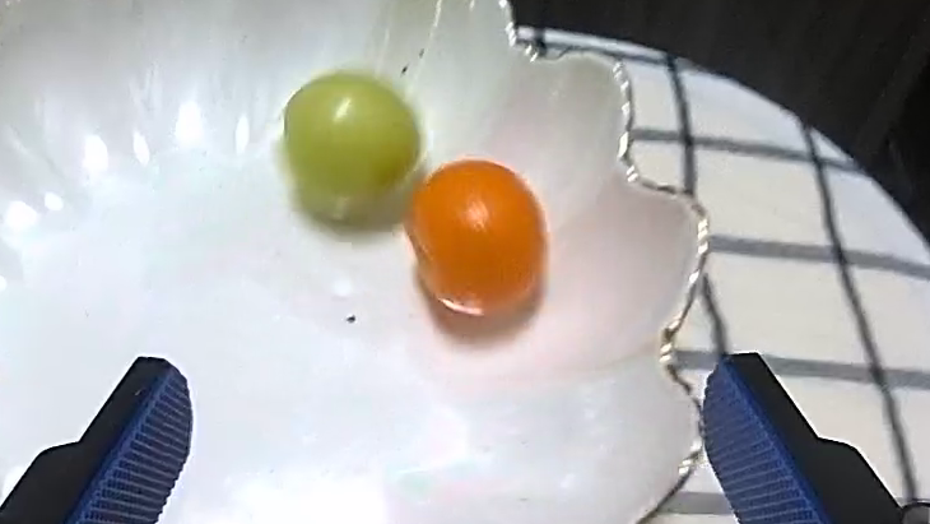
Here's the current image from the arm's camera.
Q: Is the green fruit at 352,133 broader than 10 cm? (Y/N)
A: N
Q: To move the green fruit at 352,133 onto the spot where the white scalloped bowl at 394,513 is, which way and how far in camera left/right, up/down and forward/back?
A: 1.5 cm right, 10.9 cm down, 4.2 cm back
